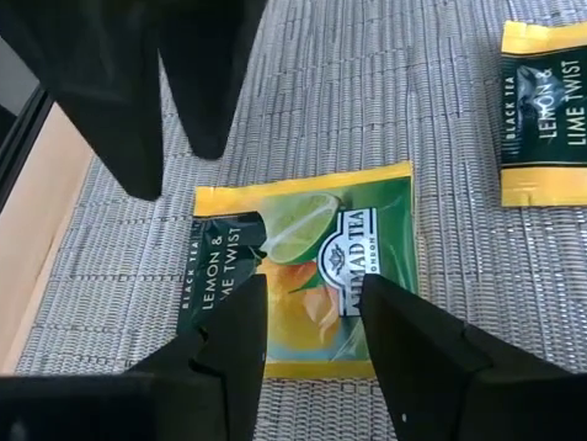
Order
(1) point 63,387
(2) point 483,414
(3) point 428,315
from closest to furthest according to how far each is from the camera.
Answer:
1. (1) point 63,387
2. (2) point 483,414
3. (3) point 428,315

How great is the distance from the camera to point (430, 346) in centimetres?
6.8

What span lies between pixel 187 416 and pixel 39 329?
0.202 m

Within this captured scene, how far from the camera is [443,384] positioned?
0.211 ft

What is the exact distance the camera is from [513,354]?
0.208 ft

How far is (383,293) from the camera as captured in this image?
92 millimetres

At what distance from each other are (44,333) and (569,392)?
0.225 m

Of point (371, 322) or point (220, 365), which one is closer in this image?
point (220, 365)

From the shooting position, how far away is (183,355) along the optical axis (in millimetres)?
62

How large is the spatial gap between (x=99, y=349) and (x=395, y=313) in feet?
0.515

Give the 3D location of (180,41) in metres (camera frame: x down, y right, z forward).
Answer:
(-0.050, -0.032, 0.110)

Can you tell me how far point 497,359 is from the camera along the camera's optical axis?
0.062 metres

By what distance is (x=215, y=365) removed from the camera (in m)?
0.061

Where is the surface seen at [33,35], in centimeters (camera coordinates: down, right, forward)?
(-3.9, -5.5, 8.1)

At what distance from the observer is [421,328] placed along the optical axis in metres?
0.073

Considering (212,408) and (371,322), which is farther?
(371,322)

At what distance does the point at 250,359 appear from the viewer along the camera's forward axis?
7.9 cm

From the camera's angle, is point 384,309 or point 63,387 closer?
point 63,387

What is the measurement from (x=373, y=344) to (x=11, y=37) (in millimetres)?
108

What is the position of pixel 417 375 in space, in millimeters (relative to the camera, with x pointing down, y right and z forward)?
(29, 23, 74)

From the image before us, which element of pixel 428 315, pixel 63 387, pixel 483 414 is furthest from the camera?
pixel 428 315

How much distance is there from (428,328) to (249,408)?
38 millimetres
